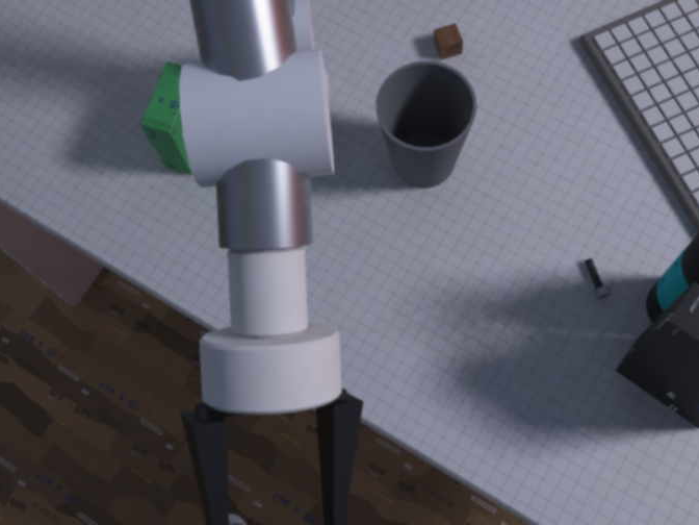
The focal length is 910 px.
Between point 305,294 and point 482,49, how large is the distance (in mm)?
520

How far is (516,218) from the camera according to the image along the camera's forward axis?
2.882 feet

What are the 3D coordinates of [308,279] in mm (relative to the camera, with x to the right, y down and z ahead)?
(-40, 16, 871)

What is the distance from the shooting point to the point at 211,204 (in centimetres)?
90.2

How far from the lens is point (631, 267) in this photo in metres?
0.856

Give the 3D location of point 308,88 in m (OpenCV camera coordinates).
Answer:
(-0.021, -0.090, 0.468)

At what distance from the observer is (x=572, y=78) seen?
0.923 m

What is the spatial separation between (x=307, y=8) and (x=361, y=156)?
172 mm

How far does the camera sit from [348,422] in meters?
0.522

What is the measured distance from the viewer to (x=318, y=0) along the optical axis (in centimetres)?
97.1

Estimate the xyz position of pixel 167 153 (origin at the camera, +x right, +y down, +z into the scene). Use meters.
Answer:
(-0.176, -0.105, 0.877)

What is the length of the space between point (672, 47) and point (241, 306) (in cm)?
61.3

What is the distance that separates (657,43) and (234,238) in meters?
0.601

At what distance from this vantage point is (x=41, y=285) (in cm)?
175.0

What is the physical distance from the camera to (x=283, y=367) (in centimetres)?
47.7

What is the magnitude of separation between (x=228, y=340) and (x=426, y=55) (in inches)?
21.03

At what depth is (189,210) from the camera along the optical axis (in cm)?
90.1
